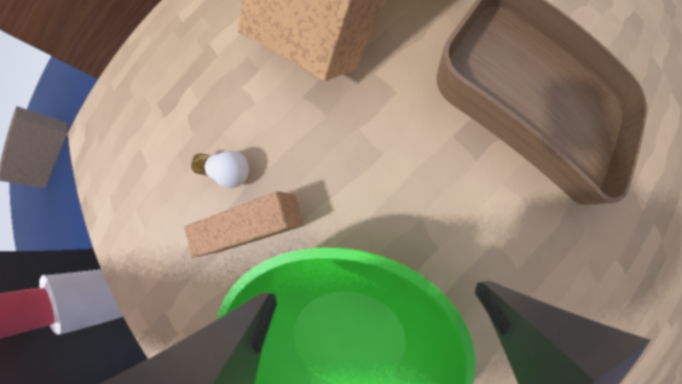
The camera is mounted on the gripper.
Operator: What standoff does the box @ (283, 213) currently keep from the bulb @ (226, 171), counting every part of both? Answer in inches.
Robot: 0.6
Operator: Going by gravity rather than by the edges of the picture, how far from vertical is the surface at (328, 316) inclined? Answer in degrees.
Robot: 90
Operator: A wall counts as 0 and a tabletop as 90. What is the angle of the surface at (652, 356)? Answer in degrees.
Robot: 90
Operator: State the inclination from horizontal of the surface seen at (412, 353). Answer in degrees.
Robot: 38
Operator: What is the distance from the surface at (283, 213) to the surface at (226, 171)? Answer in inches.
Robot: 1.8
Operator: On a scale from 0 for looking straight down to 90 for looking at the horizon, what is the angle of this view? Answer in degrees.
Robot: 12
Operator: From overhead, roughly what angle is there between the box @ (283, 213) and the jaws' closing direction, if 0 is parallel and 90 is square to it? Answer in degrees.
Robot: 17
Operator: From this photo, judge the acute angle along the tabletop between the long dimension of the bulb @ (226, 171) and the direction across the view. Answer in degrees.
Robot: 10
